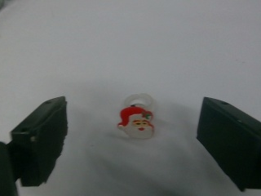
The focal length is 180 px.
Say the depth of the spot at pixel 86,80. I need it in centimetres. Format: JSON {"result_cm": 14.8}
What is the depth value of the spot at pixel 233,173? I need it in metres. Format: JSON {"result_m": 0.075}
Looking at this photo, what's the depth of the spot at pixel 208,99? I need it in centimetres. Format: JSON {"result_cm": 9.0}
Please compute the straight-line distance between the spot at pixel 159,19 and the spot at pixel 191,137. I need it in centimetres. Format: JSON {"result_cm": 12.9}
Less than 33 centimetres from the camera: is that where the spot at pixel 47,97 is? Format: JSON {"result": true}
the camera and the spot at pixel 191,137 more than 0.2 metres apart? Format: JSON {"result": false}
